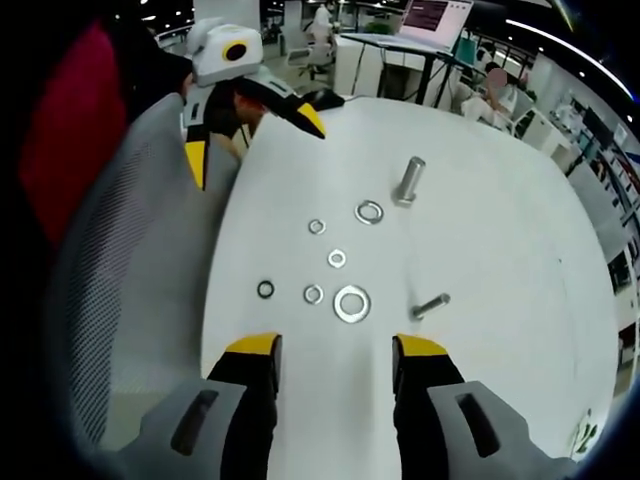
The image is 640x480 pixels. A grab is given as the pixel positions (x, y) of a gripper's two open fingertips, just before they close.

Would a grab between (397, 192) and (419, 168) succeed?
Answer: Yes

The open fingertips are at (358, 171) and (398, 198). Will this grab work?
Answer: No

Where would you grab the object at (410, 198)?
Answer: [[394, 174], [425, 189]]

